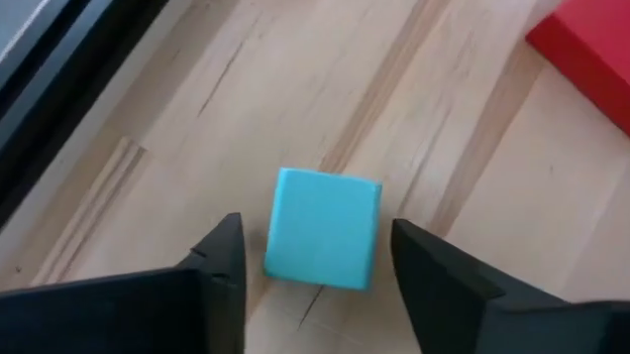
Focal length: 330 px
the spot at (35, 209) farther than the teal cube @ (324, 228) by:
3.1 cm
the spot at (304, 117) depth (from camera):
12.0 cm
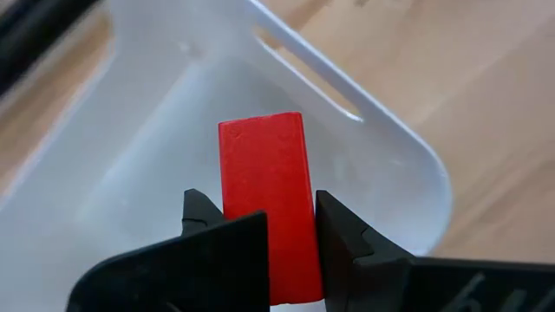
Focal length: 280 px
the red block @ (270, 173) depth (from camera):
9.2 cm
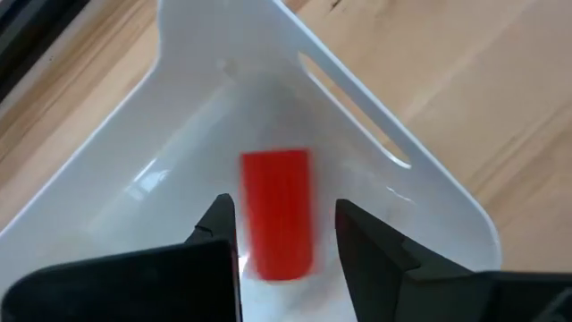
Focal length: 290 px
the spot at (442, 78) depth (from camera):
15.7 cm
